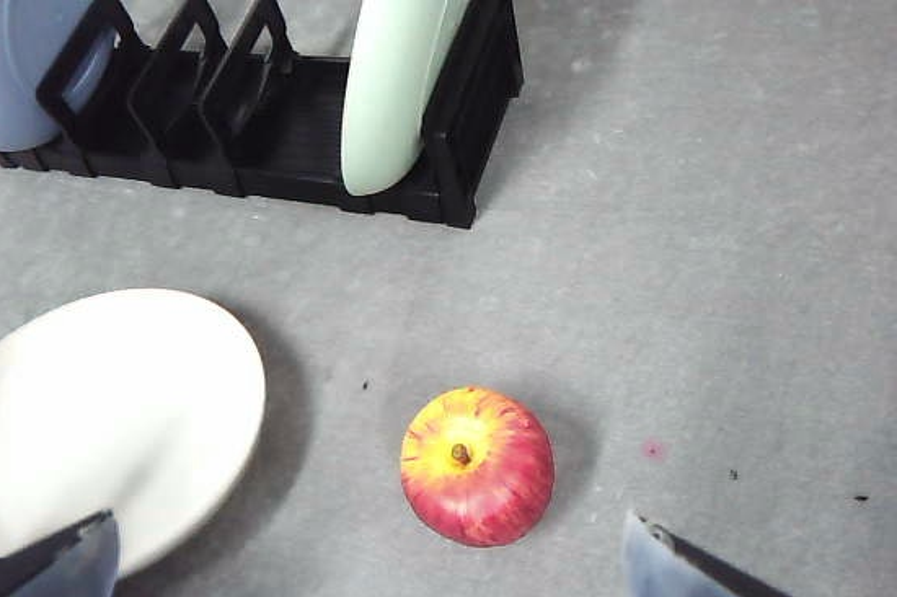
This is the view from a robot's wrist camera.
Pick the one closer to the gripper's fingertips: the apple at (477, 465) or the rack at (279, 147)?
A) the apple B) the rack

A

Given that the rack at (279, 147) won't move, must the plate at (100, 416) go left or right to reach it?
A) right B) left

A

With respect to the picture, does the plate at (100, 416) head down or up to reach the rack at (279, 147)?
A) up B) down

A

